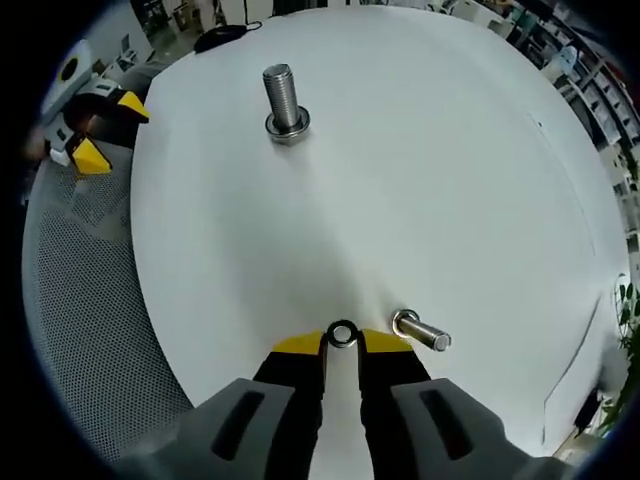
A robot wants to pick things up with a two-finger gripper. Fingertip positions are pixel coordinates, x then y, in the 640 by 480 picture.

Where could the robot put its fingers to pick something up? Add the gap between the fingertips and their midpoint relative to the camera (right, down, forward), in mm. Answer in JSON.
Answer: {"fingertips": [[260, 108], [306, 95]], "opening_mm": 35, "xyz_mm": [-37, -101, 128]}

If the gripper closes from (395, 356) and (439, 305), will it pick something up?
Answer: Yes

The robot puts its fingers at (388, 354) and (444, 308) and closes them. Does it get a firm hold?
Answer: Yes

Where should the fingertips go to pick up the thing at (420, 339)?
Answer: [[403, 355], [429, 303]]

